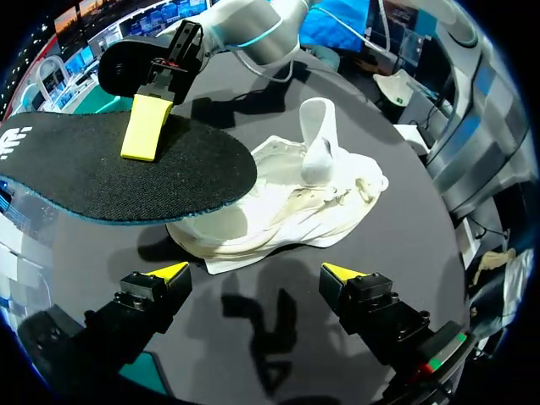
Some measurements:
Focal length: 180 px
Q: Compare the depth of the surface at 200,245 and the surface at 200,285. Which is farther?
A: The surface at 200,285
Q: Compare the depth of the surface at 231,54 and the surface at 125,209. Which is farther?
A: The surface at 231,54
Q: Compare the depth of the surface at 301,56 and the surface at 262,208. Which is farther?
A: The surface at 301,56
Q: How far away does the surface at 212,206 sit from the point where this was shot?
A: 0.094 meters
